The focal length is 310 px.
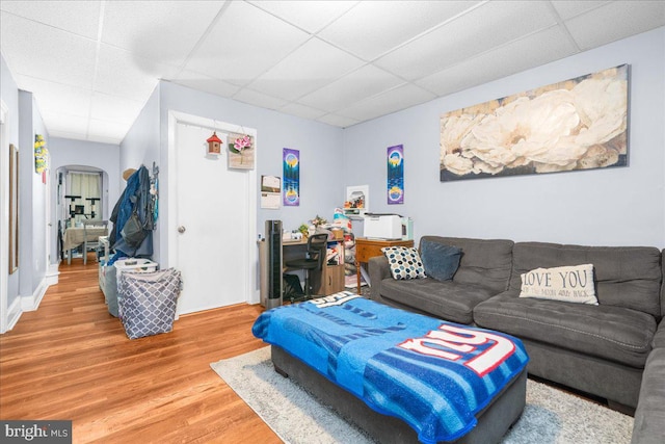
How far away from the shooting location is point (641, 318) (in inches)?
78.5

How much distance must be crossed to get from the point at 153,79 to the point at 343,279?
3.27 meters

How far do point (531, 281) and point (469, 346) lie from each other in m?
1.34

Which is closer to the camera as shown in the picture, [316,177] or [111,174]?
[316,177]

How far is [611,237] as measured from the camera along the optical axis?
8.41 ft

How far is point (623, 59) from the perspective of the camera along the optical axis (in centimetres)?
249

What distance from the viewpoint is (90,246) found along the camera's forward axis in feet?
23.1

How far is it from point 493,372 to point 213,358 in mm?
2051

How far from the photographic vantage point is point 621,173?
2510 millimetres

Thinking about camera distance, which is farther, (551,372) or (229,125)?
(229,125)

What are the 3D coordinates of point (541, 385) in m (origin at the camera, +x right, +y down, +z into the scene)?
(1.41, 1.10, 2.09)

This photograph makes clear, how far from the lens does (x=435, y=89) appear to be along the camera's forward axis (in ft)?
11.5

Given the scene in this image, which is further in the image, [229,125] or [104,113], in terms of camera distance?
[104,113]

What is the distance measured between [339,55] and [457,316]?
2.47 m

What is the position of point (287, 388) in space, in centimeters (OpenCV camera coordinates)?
(-30, 110, 205)

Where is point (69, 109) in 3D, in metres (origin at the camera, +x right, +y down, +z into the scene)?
(-3.69, -1.57, 4.36)

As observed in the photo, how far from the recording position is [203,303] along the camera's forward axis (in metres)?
3.65

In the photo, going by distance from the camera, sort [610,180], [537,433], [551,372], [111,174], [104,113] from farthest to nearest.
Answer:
[111,174]
[104,113]
[610,180]
[551,372]
[537,433]

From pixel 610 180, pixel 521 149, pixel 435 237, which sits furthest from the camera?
pixel 435 237

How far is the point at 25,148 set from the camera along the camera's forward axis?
3631 millimetres

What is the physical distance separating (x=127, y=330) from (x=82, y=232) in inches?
215

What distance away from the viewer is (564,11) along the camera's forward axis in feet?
7.10

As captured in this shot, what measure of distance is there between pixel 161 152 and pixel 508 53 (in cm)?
351
